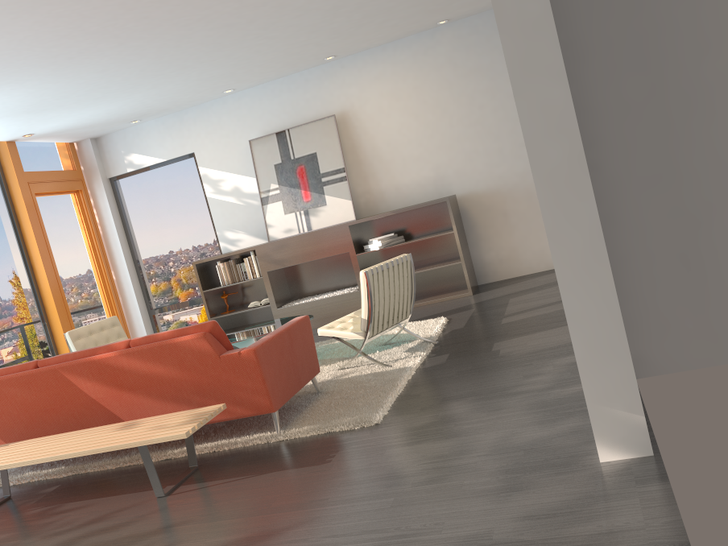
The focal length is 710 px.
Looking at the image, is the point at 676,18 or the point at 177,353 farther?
the point at 177,353

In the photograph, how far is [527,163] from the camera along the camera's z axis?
8.48 metres

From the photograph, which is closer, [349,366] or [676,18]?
[676,18]

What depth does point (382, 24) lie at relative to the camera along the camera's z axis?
7699 millimetres

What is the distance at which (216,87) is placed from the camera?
28.5ft

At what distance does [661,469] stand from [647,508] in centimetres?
32

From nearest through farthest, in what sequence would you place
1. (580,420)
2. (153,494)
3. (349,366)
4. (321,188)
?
(580,420) → (153,494) → (349,366) → (321,188)

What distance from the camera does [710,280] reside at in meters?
3.80

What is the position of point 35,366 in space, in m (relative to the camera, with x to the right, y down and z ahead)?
(-2.27, 0.64, 4.95)

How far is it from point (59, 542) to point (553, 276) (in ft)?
19.2

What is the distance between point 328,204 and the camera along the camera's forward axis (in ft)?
29.1

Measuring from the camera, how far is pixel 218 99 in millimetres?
9383

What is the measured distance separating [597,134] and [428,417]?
6.18 feet

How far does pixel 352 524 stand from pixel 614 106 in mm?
2509

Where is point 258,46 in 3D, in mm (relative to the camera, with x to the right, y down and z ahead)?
(-1071, -2311, 7270)

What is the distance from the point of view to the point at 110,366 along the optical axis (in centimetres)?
470

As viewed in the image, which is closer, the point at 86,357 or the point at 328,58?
the point at 86,357

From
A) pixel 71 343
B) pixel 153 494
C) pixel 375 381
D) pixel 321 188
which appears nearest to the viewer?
pixel 153 494

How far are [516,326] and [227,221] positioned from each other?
193 inches

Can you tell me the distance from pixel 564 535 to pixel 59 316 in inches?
305

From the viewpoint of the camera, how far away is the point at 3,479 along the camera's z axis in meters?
4.91

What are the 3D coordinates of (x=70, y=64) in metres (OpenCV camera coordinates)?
(-2.57, -1.82, 6.26)

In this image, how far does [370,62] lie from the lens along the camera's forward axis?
878cm
